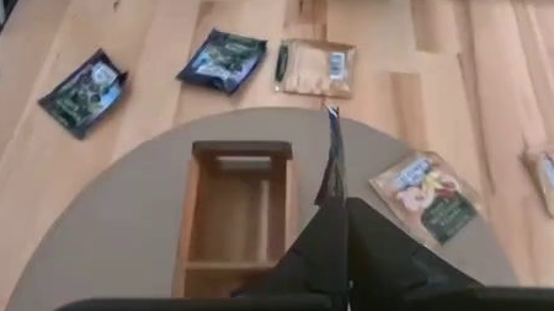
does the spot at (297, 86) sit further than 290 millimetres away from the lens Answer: yes
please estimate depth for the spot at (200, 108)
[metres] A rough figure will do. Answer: about 0.37 metres
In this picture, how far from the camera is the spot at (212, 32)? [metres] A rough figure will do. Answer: about 0.41 metres
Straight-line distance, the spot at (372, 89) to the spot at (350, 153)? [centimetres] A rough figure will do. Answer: about 7 centimetres
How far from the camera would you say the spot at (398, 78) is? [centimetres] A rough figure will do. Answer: about 38 centimetres
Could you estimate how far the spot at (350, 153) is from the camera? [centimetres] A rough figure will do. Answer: about 35 centimetres
